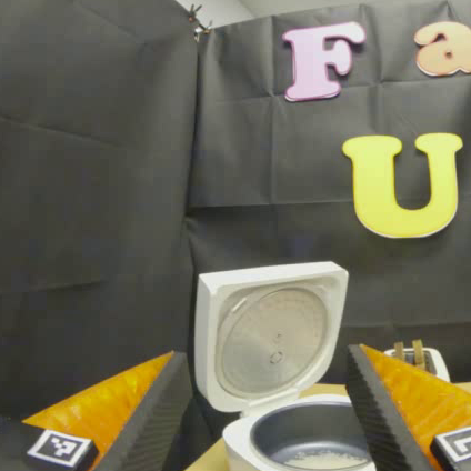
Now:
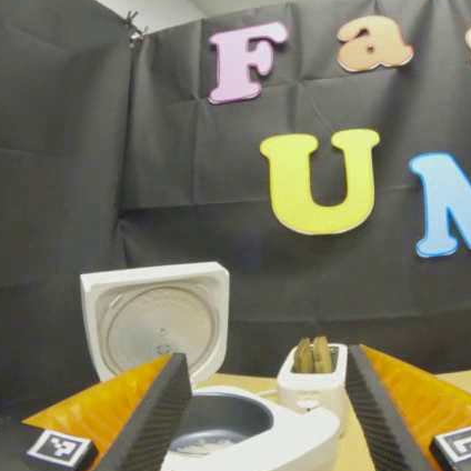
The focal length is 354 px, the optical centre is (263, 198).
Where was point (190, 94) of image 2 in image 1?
[264, 91]
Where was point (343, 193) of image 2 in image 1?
[427, 197]
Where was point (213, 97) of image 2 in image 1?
[290, 94]
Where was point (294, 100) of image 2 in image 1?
[376, 101]
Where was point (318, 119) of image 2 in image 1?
[400, 121]
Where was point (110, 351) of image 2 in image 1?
[225, 358]
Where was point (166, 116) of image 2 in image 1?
[238, 111]
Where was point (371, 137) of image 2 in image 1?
[455, 141]
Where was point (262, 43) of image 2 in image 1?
[340, 43]
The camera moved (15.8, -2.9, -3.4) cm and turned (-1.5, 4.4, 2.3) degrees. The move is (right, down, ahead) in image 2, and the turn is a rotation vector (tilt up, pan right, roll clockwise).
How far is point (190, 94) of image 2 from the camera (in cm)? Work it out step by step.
Match in image 1: (264, 91)
Lens distortion: too large to triangulate
Depth by eye ≈ 120.7 cm
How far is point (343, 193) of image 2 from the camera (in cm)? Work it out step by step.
Match in image 1: (427, 197)
Lens distortion: too large to triangulate
Depth by eye ≈ 96.2 cm
